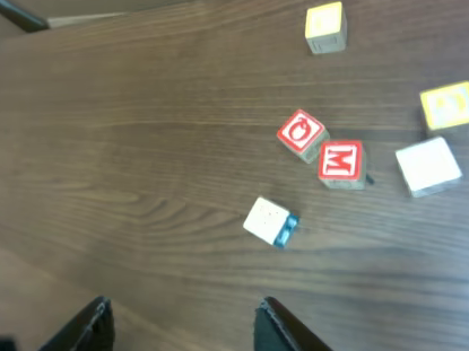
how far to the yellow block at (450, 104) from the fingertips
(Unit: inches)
10.2 in

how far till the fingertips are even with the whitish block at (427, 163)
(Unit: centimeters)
16.3 cm

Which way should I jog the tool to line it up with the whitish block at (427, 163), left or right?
right

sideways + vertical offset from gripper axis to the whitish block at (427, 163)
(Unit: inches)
right: 6.6 in, down: 0.8 in

